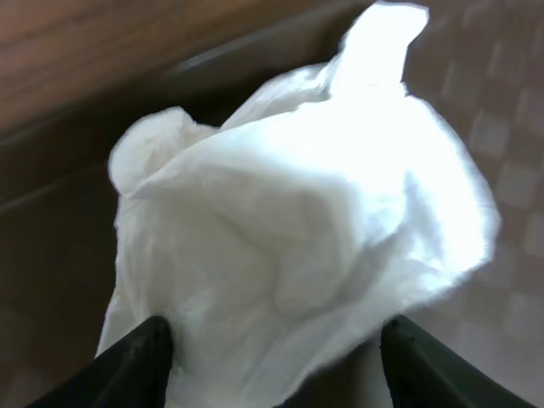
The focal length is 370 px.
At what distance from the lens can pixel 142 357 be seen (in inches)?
2.99

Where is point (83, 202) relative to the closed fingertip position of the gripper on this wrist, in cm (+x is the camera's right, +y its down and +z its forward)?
(-5.3, -3.4, 0.8)

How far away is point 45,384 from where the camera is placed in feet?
0.321

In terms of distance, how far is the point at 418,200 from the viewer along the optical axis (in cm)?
9.2

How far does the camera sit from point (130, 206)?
0.302ft

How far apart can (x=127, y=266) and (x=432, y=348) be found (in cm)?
7.2

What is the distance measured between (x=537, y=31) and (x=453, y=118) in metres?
0.042

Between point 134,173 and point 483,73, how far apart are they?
0.352ft

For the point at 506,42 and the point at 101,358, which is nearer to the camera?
the point at 101,358

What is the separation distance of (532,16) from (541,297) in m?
0.088

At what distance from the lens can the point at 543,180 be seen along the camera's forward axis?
0.110 metres

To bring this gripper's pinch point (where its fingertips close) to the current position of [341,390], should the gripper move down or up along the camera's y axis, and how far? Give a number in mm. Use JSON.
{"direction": "down", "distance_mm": 17}

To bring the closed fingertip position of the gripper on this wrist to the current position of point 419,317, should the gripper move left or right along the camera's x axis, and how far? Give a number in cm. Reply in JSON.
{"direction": "right", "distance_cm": 4.2}

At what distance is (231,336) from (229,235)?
25mm

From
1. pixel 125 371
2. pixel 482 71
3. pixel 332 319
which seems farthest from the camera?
pixel 482 71

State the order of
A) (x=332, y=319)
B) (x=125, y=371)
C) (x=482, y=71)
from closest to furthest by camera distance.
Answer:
(x=125, y=371) → (x=332, y=319) → (x=482, y=71)

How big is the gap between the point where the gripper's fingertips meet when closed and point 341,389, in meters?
0.026

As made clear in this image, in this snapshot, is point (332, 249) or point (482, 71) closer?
point (332, 249)

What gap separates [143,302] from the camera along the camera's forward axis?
0.300 feet

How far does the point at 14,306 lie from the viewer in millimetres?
100

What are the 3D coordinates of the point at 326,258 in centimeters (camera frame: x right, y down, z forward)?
(1.3, 1.3, 8.8)

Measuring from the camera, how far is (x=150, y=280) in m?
0.091

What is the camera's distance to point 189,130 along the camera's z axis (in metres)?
0.096

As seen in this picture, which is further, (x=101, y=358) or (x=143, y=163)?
(x=143, y=163)

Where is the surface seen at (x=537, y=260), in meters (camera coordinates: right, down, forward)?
(0.079, 0.017, 0.107)

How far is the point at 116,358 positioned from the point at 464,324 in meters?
0.091

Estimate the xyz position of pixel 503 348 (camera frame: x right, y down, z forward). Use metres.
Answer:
(0.067, 0.042, 0.104)
